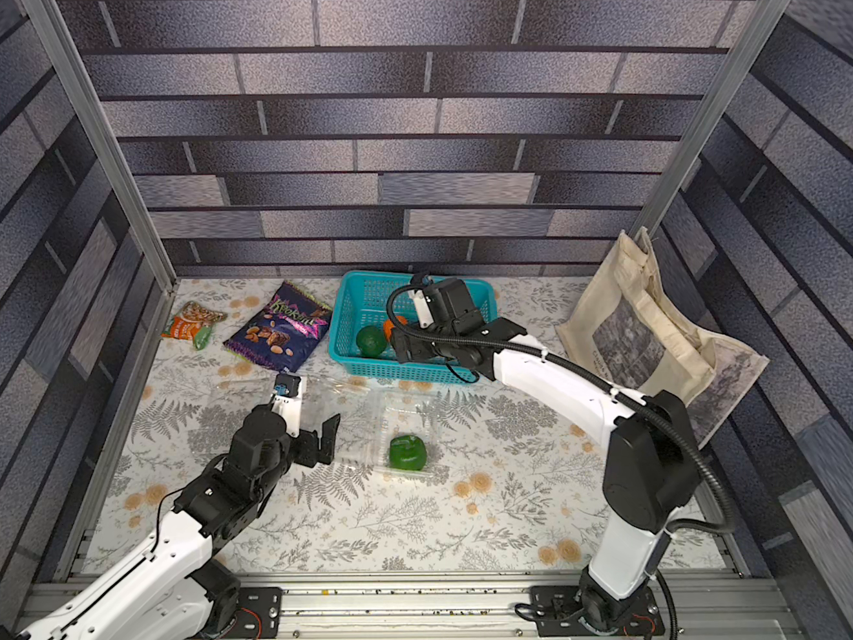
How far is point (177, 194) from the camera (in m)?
1.078
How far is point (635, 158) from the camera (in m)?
1.017
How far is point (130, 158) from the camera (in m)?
1.002
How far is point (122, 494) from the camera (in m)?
0.884
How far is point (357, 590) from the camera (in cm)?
79.3
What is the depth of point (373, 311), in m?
1.153
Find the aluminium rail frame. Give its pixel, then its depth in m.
(399, 639), 0.748 m
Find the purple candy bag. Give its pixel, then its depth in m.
(283, 333), 1.055 m
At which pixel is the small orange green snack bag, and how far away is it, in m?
(194, 322), 1.091 m
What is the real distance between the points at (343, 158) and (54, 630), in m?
0.898
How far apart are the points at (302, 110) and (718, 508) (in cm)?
113.1
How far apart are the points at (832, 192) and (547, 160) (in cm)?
47.7
